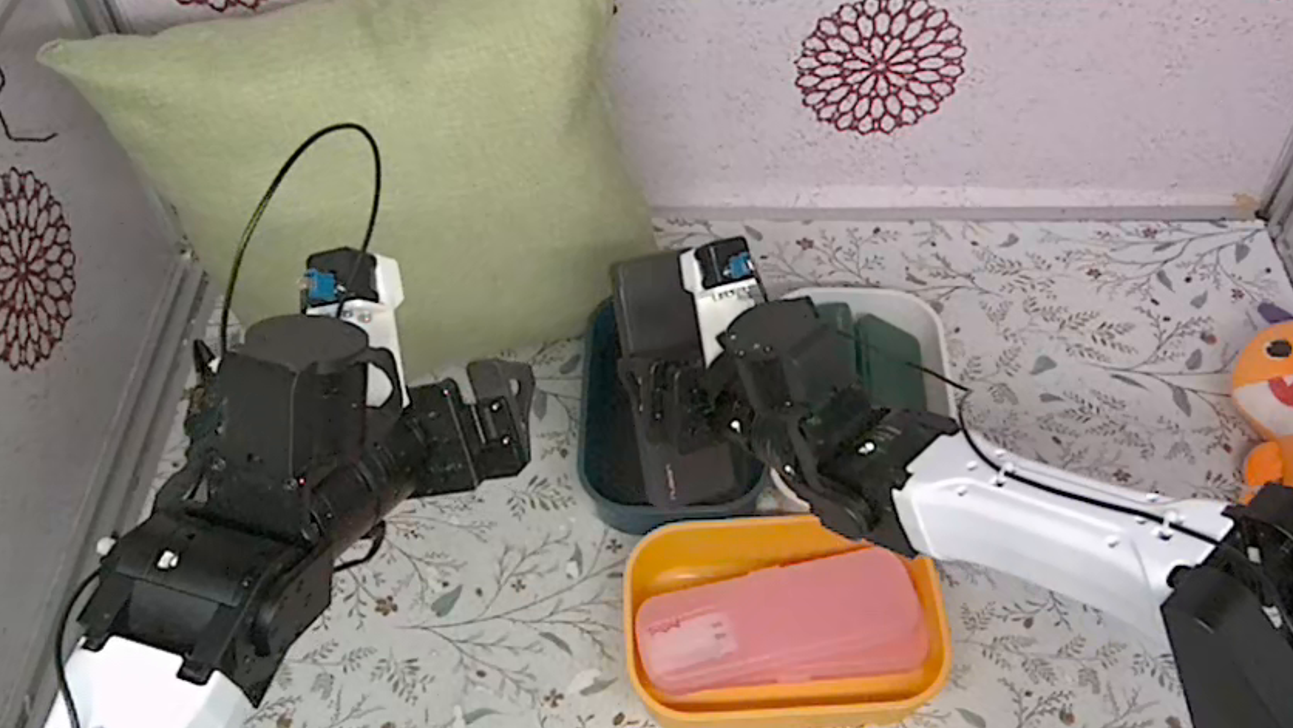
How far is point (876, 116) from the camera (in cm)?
120.6
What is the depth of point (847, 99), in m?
1.19
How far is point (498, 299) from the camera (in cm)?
99.2
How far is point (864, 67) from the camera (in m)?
1.16
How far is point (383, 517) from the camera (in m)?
0.60
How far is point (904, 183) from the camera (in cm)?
127.2
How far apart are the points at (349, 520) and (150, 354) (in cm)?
73.0
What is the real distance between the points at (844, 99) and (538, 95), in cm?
41.0
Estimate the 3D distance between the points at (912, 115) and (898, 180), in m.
0.09
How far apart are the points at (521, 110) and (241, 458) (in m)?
0.44
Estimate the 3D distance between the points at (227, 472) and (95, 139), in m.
0.50
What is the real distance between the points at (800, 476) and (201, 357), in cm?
62.8
